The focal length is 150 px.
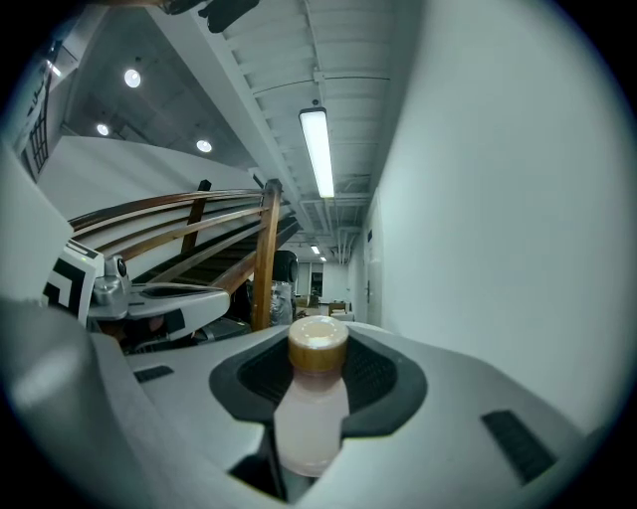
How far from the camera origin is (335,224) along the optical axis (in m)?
2.909

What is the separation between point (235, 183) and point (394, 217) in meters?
3.020

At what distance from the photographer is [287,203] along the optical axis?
2.051 meters

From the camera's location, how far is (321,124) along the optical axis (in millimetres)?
833

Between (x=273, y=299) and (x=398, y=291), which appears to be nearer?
(x=398, y=291)

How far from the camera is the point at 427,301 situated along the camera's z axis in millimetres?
587

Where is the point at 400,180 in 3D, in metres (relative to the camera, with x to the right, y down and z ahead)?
(0.530, -0.485, 0.850)

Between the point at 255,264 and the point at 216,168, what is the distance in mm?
2175

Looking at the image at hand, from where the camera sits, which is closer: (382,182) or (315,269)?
(382,182)

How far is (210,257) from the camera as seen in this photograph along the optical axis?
4.573 ft

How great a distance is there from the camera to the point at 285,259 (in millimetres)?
2664

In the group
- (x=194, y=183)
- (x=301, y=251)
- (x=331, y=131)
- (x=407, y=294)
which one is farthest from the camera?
(x=301, y=251)

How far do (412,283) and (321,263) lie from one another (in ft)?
12.510

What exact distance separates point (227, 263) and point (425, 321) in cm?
147.8

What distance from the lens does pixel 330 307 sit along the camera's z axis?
4.328 metres

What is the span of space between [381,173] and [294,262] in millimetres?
2194

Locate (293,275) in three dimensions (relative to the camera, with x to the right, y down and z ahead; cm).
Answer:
(-50.8, 41.3, 282.7)

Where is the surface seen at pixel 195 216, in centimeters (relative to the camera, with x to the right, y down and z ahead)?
(-177.3, -54.9, 174.8)

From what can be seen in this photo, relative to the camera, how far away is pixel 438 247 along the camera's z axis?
20.55 inches

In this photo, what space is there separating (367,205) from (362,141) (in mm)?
916

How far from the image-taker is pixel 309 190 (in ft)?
6.955

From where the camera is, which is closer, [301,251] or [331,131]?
[331,131]

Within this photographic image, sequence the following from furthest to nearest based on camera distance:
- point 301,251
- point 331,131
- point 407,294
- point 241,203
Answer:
point 301,251
point 241,203
point 331,131
point 407,294
